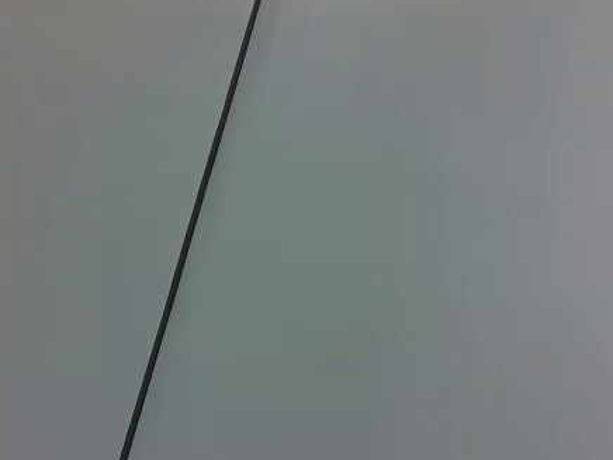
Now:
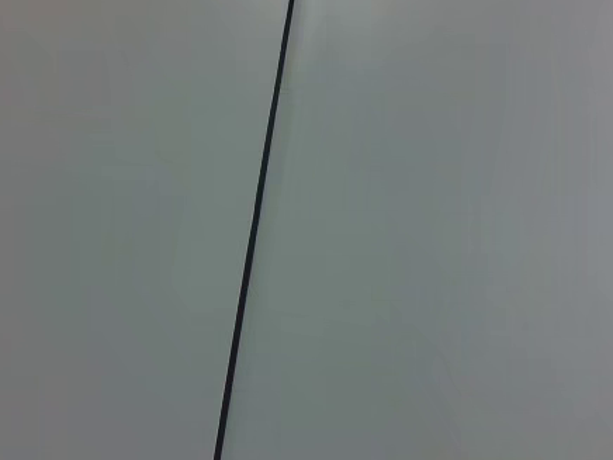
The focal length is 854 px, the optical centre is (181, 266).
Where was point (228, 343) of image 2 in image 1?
[179, 237]
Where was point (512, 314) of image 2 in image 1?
[458, 231]
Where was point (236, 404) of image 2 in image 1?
[181, 295]
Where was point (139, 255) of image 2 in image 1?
[101, 143]
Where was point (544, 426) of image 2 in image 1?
[473, 339]
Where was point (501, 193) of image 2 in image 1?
[464, 115]
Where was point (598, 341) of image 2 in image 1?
[537, 263]
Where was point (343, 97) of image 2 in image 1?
[323, 8]
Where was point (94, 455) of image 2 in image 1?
[36, 327]
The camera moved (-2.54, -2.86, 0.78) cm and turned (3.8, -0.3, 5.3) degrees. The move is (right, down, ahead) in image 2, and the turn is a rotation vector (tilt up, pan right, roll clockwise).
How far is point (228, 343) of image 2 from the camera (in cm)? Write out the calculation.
In image 1: (179, 237)
Lens distortion: small
Corrected for the turn = (179, 237) rotated by (-3.8, 0.3, -5.3) degrees = (183, 294)
Parallax in y = 294 - 343 = -49 px
Pixels from centre = 294 - 266 = 28 px
Depth = (focal length * move down - pixels from centre * move ahead) / parallax = (854 * (-2.86) - 28 * 0.78) / (-49) = (-2442.44 - 21.84) / (-49) = -2464.28 / (-49) = 50.3 cm
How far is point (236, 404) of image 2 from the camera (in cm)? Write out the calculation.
In image 1: (181, 295)
Lens distortion: small
Corrected for the turn = (181, 295) rotated by (-3.8, 0.3, -5.3) degrees = (191, 352)
Parallax in y = 352 - 404 = -52 px
Pixels from centre = 352 - 266 = 86 px
Depth = (focal length * move down - pixels from centre * move ahead) / parallax = (854 * (-2.86) - 86 * 0.78) / (-52) = (-2442.44 - 67.08) / (-52) = -2509.52 / (-52) = 48.3 cm
